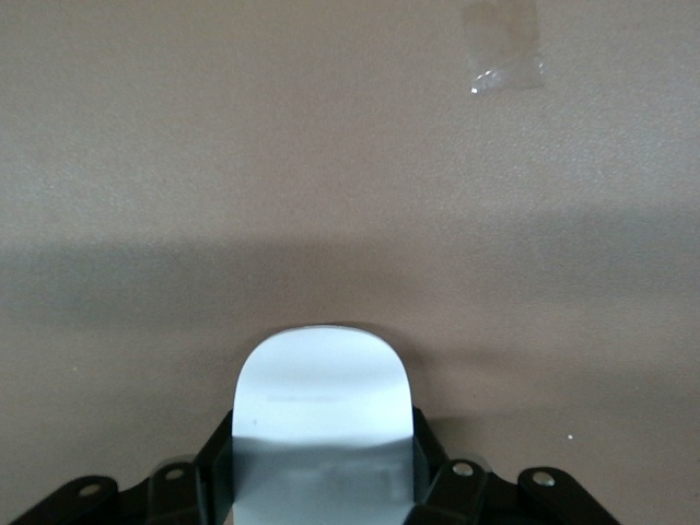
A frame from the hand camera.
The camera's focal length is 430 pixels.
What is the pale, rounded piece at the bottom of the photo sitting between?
Two black gripper parts

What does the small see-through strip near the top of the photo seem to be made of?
Clear plastic, like tape

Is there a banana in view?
No, there is no banana in view.

Checking: how far is the spot near [323, 383] from my camera right now?
13cm

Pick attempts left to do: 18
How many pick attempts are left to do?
There are 18 pick attempts left to do.

